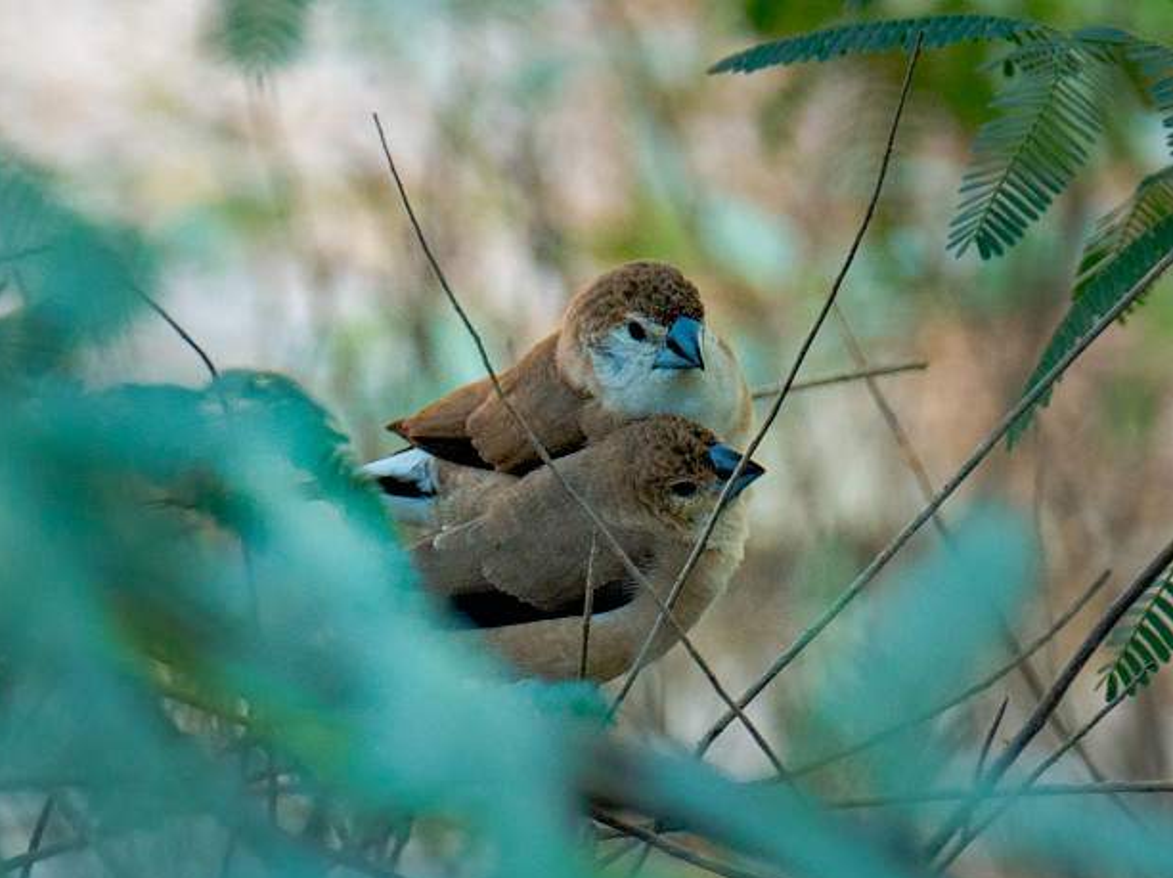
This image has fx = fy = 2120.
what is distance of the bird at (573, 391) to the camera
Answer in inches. Looks like 14.5 inches.
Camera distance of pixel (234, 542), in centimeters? Roughly 16.8 centimeters from the viewpoint.
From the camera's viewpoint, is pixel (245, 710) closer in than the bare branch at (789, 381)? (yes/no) yes
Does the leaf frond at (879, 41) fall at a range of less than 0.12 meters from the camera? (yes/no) no
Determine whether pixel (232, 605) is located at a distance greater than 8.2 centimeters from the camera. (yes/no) yes
